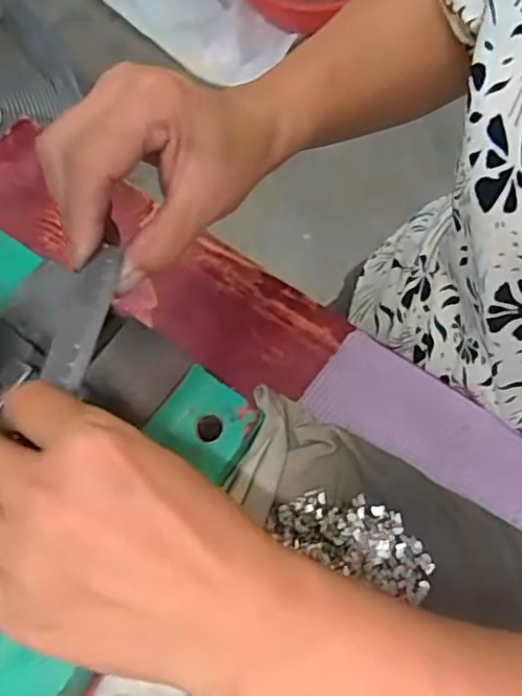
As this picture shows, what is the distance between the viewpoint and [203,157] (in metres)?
0.291

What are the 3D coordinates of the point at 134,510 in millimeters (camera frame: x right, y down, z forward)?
(-38, 50, 195)

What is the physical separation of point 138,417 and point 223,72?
1254 millimetres

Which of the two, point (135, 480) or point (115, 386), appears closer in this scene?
point (135, 480)

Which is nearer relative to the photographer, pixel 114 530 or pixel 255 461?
pixel 114 530

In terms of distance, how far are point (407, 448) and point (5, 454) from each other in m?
0.250

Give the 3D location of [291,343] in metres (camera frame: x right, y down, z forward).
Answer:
(0.021, -0.003, 0.428)

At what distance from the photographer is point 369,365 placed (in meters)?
0.410

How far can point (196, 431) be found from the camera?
0.350 m

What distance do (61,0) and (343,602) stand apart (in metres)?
1.759

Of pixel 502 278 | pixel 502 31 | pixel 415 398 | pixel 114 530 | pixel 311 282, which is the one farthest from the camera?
pixel 311 282

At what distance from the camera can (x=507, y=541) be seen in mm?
360

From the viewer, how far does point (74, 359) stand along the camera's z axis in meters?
0.270

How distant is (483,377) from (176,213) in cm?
21.3

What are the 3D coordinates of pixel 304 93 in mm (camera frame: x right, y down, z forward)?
(24, -134, 343)

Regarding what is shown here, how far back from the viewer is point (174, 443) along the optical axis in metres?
0.346

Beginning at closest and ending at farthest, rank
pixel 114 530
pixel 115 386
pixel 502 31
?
pixel 114 530
pixel 502 31
pixel 115 386

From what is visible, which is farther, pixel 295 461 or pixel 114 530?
pixel 295 461

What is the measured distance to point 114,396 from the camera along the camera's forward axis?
13.65 inches

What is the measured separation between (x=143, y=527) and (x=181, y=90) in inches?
7.27

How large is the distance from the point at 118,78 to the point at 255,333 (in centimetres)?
19.0

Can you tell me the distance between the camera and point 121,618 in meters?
0.189

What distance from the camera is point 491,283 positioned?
31.0cm
